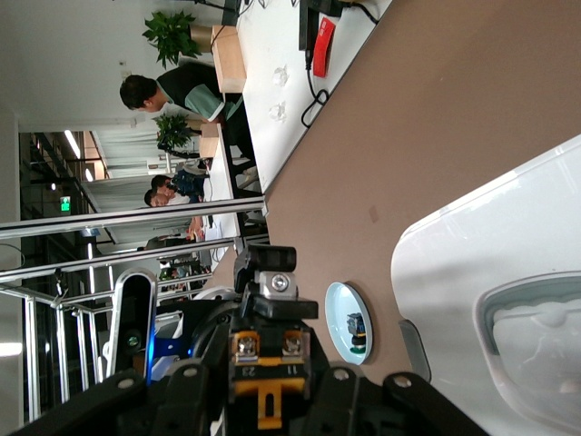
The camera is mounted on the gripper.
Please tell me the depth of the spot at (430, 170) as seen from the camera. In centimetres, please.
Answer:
52.2 centimetres from the camera.
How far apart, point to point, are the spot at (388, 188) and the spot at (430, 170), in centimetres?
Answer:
About 11.1 centimetres, straight-line.
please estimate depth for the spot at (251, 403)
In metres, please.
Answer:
It's about 0.120 metres away.
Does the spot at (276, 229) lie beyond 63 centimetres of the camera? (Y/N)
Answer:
Y
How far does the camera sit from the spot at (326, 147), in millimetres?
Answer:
The depth is 835 millimetres.
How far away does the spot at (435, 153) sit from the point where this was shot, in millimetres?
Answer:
510 millimetres, roughly.
